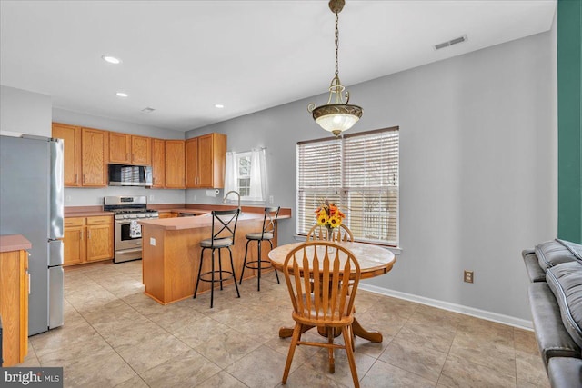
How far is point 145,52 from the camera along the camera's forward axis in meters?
2.80

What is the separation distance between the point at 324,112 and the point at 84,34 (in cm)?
227

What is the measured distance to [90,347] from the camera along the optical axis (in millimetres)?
2207

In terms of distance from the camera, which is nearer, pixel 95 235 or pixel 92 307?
pixel 92 307

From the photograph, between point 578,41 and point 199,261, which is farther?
point 199,261

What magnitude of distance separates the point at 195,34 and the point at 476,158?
9.50 ft

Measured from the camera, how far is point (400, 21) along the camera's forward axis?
2.31 m

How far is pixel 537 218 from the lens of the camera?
2.48m

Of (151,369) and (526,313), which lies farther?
(526,313)

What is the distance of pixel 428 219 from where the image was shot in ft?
9.99

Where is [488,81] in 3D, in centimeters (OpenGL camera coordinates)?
(190, 108, -270)

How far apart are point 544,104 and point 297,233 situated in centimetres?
308

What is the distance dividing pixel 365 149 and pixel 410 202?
2.82ft

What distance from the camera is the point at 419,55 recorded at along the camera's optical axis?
2.86 metres

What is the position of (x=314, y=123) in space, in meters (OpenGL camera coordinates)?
(0.33, 1.02, -4.03)

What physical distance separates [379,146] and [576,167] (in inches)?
68.8

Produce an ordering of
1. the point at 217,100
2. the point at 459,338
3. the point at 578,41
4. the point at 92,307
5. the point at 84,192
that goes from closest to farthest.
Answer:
1. the point at 578,41
2. the point at 459,338
3. the point at 92,307
4. the point at 217,100
5. the point at 84,192

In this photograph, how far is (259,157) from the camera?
4.73 meters

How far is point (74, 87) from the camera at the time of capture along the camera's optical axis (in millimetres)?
3729

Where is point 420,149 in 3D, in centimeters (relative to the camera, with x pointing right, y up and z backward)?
(142, 49, -309)

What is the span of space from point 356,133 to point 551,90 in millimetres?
1831

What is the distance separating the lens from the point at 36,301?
7.79 ft

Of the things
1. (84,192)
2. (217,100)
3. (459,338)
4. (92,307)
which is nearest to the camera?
(459,338)
